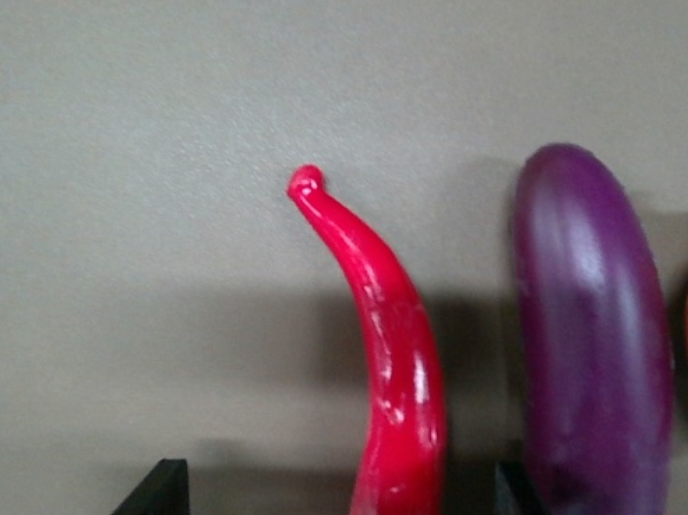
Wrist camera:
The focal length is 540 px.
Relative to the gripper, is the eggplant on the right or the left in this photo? right
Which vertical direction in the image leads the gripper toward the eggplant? up
